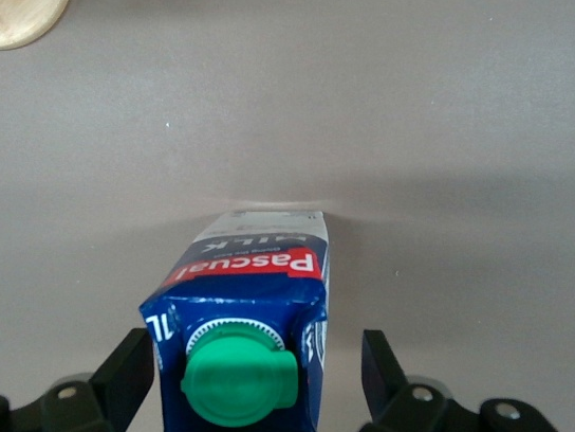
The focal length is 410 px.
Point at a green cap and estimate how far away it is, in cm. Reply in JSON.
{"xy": [240, 378], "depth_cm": 12.4}
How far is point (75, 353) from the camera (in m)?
0.34
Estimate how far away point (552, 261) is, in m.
0.32
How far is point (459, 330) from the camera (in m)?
0.33
